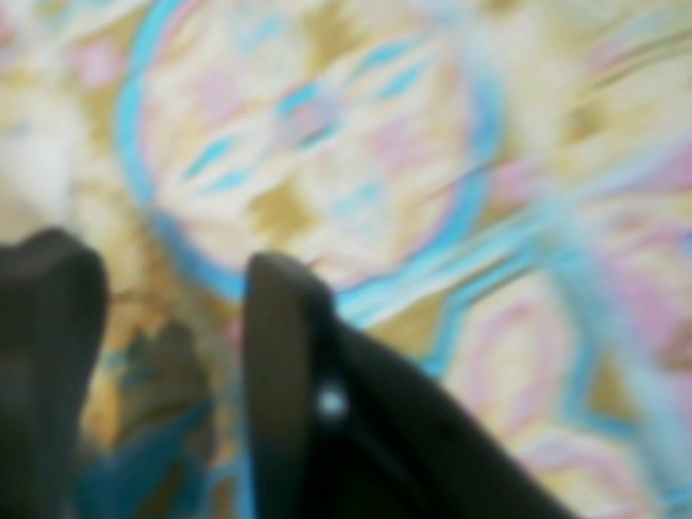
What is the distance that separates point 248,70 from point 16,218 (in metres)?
0.064

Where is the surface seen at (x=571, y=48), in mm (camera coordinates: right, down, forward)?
(49, -48, 206)

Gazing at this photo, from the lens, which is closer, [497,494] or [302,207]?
[497,494]

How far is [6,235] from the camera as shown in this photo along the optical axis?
167mm

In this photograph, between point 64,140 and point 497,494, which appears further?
point 64,140

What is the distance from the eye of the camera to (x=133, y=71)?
7.02 inches

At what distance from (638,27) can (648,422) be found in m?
0.092

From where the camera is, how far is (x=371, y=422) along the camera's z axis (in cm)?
8.6

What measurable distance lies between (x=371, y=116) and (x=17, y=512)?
0.134 meters

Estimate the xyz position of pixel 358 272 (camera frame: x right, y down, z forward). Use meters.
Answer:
(0.002, 0.003, 0.188)

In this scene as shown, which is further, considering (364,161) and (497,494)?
(364,161)

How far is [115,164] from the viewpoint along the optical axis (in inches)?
6.90

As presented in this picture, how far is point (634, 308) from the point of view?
0.204m

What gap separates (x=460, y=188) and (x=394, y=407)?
0.382 feet

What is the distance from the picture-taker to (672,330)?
0.206 meters

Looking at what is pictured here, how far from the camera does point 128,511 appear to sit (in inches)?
6.63

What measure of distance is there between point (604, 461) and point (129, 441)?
111mm

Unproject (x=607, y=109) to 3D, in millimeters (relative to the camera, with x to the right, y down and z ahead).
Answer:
(58, -34, 207)

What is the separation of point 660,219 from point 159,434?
12.7 centimetres

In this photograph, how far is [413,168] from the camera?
19.3 cm

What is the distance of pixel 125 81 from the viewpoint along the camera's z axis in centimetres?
17.8
